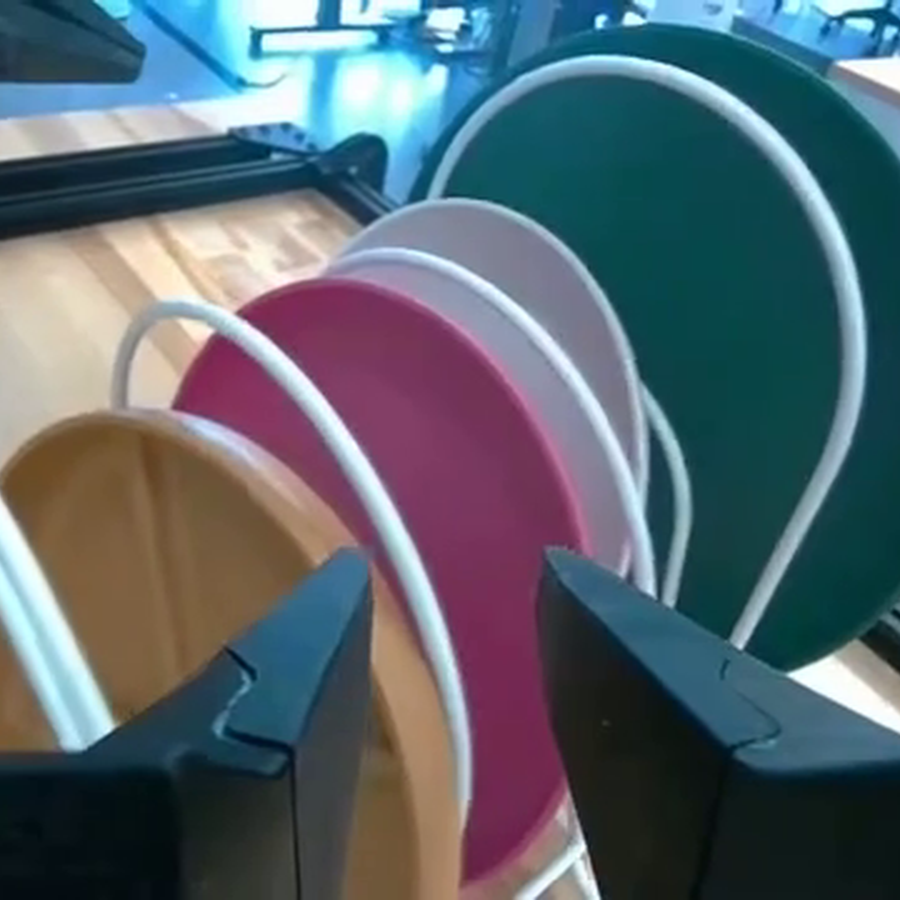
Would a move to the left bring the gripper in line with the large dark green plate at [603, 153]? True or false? false
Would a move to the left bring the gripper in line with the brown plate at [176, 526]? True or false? true
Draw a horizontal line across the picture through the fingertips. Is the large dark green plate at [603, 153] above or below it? above
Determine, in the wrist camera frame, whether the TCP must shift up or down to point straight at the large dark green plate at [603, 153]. up
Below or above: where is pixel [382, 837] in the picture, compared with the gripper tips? below
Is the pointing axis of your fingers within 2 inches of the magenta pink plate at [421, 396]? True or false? true
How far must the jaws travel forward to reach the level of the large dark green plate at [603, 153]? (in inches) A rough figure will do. 8 inches
